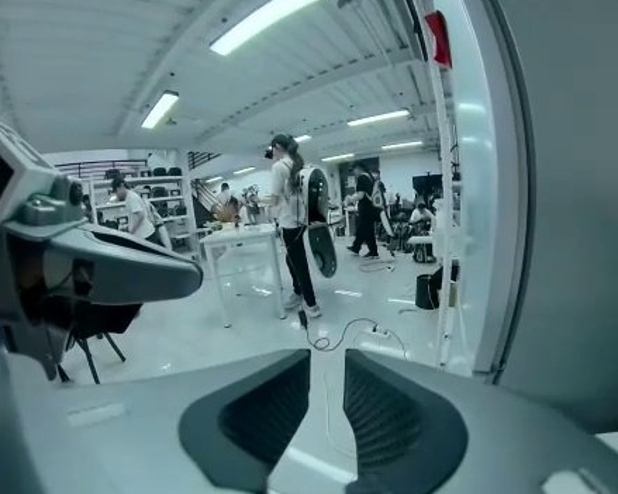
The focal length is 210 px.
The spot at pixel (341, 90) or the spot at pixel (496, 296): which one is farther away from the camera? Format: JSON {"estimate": "spot at pixel (341, 90)"}
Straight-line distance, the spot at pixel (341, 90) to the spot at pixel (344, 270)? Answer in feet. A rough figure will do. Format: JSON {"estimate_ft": 10}
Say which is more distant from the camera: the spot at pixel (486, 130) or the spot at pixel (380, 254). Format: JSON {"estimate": "spot at pixel (380, 254)"}
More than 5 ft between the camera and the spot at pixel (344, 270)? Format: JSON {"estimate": true}
